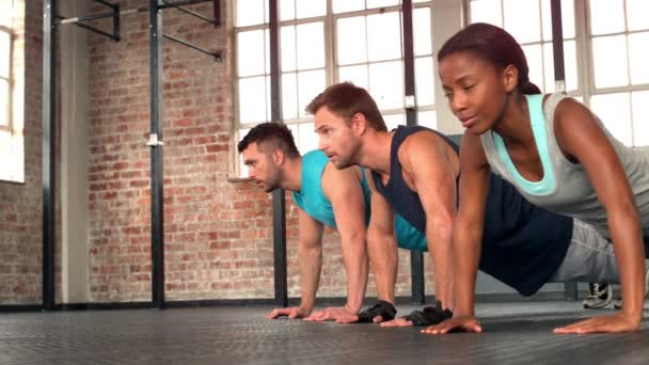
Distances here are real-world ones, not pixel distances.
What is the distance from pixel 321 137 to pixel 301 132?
5046 mm

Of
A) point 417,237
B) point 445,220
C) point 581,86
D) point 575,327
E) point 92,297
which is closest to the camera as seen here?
point 575,327

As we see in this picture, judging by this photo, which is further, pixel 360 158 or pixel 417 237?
pixel 417 237

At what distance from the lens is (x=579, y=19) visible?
7.08m

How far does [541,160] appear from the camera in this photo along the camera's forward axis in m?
2.09

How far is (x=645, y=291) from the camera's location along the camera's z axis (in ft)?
6.28

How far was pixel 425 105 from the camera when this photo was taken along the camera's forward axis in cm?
755

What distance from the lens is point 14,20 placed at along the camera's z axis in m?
7.86

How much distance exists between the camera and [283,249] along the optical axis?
19.2 feet

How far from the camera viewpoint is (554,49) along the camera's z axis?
17.5 ft

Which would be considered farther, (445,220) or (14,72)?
(14,72)

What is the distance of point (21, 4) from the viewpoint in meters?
7.89

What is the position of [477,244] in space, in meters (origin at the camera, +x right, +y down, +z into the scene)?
(0.37, 0.15, 2.30)

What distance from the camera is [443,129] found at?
23.9 feet

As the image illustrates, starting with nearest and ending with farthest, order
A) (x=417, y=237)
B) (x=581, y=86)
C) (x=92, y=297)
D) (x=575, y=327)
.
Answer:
(x=575, y=327), (x=417, y=237), (x=581, y=86), (x=92, y=297)

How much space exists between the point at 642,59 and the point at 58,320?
469 cm

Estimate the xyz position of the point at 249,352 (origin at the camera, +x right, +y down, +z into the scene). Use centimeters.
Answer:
(-14, 32, 178)

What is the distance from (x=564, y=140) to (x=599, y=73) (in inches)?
210

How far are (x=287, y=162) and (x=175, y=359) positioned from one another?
2012 mm

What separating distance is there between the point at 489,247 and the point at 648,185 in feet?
2.08

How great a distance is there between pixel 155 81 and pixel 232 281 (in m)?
2.41

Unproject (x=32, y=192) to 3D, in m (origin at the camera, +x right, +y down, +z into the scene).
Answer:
(-2.41, 0.08, 7.82)

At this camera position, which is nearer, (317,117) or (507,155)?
(507,155)
